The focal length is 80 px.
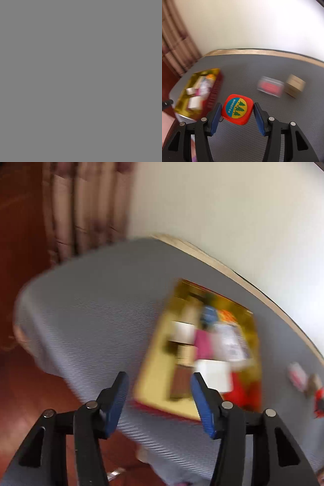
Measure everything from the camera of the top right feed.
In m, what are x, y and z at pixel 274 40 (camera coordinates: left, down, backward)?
(-0.185, -0.236, -0.370)

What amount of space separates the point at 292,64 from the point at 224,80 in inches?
12.47

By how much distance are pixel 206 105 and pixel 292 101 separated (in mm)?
264

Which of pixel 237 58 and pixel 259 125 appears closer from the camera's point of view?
pixel 259 125

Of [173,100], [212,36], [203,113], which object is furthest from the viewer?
[212,36]

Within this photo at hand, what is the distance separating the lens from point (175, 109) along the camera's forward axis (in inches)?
9.18

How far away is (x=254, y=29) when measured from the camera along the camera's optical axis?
1.224ft

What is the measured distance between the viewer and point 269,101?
21.5 centimetres

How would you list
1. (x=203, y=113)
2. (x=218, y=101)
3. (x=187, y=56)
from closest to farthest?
(x=203, y=113), (x=218, y=101), (x=187, y=56)

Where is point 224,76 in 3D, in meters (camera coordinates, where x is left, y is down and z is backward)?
(0.084, -0.021, -0.344)

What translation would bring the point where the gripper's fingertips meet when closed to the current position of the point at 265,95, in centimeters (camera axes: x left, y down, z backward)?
(-7.9, 0.2, -10.5)

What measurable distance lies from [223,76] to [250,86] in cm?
13.5

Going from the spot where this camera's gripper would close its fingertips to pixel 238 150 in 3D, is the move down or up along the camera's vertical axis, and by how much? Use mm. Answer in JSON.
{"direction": "down", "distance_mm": 134}

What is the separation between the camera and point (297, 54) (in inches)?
13.44

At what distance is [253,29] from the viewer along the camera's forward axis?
375 mm

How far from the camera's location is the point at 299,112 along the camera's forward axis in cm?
16.2

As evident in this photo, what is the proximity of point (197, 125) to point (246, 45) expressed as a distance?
1.723ft

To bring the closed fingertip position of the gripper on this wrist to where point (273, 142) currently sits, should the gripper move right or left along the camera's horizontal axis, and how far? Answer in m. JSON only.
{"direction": "right", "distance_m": 0.033}

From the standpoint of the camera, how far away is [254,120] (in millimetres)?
189

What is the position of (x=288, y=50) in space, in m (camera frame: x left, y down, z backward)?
(-0.270, -0.181, -0.375)

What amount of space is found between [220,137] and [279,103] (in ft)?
0.641

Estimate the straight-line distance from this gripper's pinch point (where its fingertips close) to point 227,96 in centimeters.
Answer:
14.5

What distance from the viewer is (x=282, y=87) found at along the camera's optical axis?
23.4cm

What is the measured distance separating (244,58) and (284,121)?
0.352m

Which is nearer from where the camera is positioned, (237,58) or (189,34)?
(237,58)

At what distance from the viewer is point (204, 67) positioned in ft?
1.559
